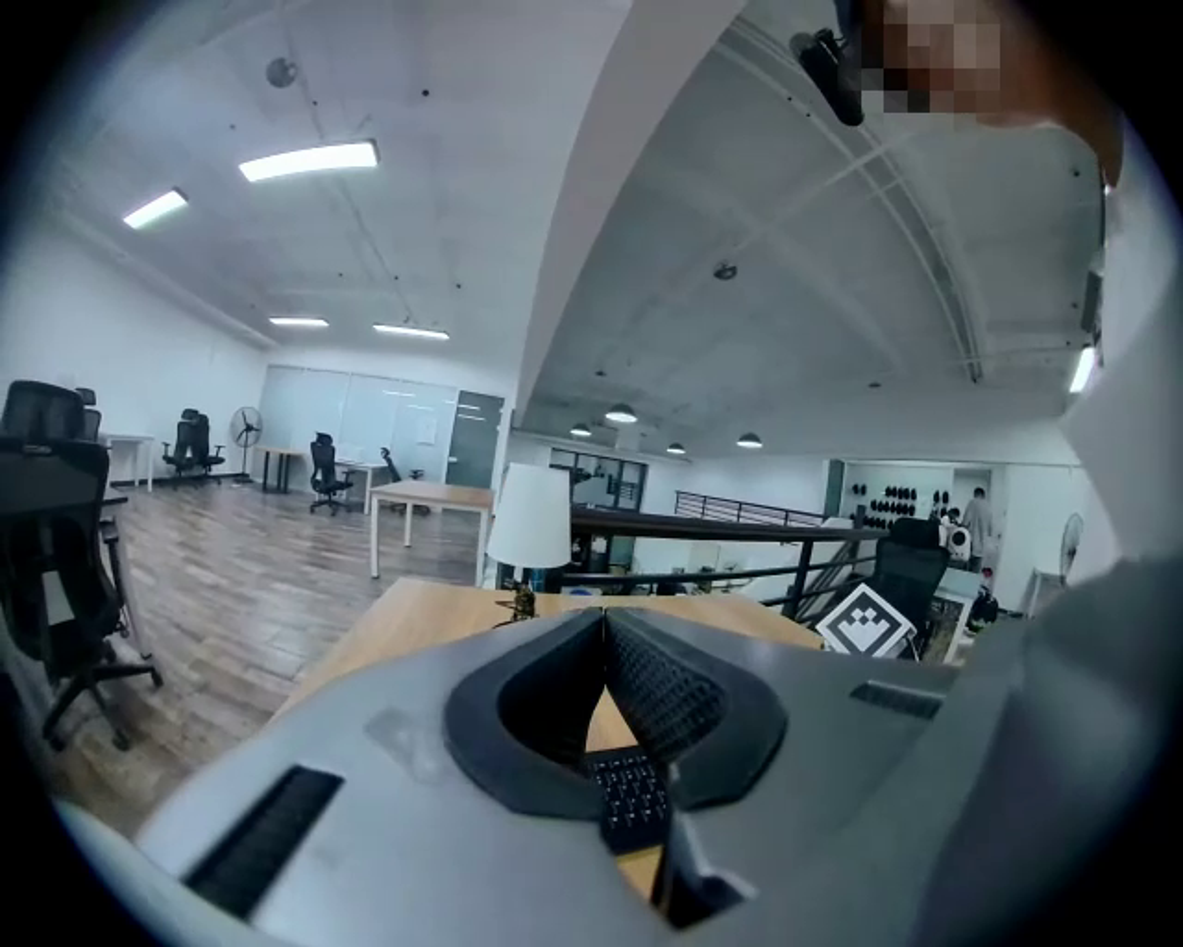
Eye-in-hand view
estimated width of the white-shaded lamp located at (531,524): 12.9 centimetres.
